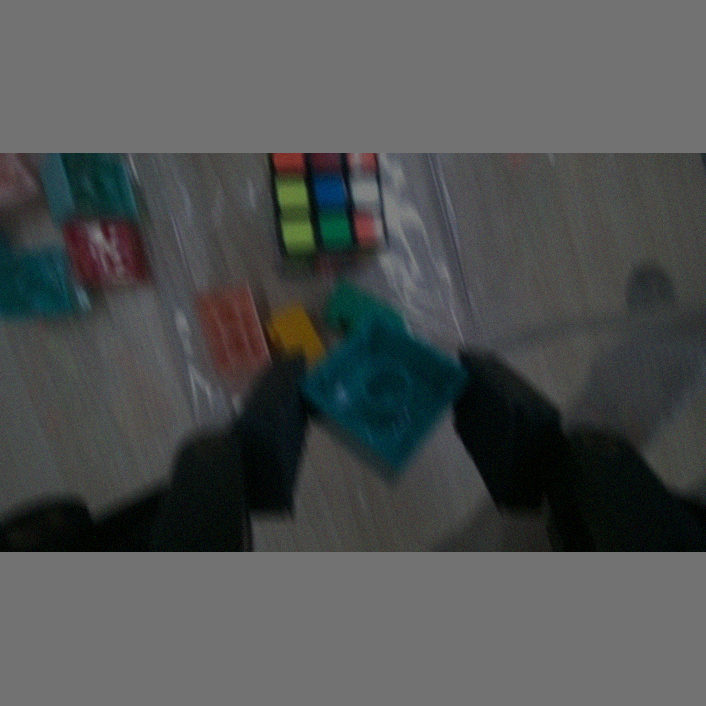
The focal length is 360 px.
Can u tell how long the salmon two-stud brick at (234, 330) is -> 2 inches.
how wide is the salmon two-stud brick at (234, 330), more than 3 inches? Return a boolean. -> False
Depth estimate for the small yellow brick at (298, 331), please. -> 8 inches.
